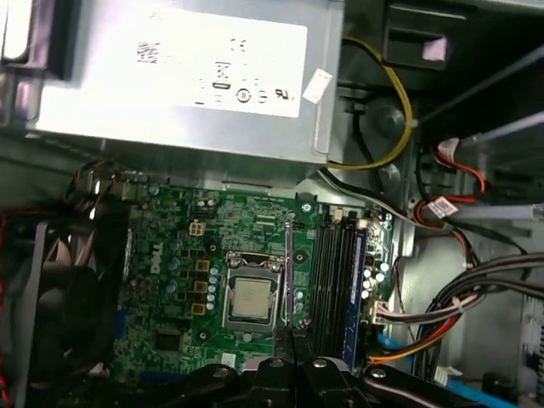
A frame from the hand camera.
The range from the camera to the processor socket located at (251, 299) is 287 millimetres.
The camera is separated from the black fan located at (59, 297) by 171 millimetres.
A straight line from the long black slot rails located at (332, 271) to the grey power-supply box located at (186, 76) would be 202 millimetres long.
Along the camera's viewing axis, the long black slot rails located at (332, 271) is 291 millimetres out.
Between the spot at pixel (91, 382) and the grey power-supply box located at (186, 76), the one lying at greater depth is the spot at pixel (91, 382).
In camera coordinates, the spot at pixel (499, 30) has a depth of 190 millimetres.
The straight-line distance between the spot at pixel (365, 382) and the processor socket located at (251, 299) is 192 millimetres.
